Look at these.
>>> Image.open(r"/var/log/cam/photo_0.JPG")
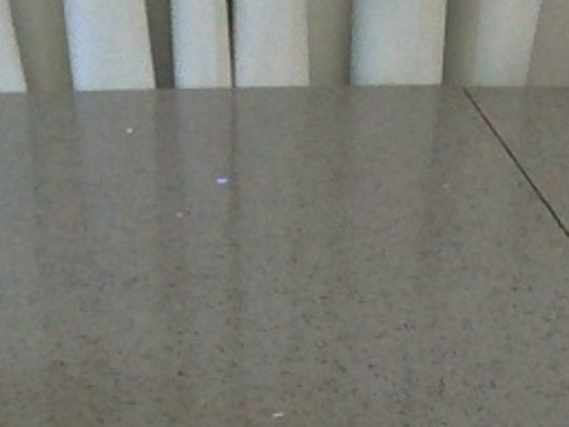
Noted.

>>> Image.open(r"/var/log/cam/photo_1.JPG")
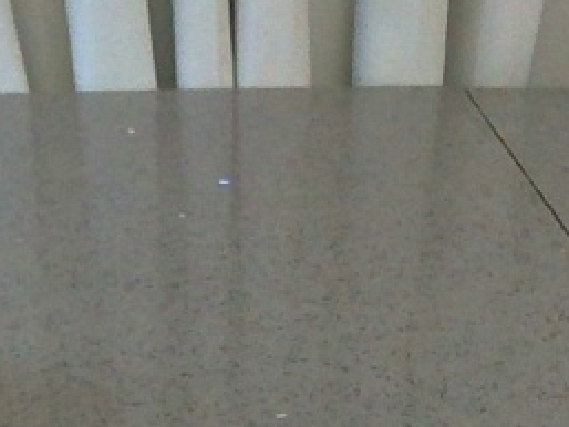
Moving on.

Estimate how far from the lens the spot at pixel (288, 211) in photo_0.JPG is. 53.1 centimeters, roughly.
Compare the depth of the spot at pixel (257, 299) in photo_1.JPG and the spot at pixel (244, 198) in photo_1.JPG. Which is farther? The spot at pixel (244, 198) in photo_1.JPG, it's more distant.
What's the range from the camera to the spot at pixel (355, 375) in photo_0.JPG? It's roughly 38.4 centimeters from the lens.
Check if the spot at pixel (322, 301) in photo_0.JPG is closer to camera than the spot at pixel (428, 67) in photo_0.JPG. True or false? true
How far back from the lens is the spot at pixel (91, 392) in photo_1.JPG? It's roughly 36.8 centimeters from the lens.
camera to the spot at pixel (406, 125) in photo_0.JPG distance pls The spot at pixel (406, 125) in photo_0.JPG sits about 66.1 centimeters away.
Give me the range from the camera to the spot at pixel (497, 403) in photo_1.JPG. Somewhere near 36.9 centimeters.
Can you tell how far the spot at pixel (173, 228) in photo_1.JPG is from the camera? Around 50.8 centimeters.
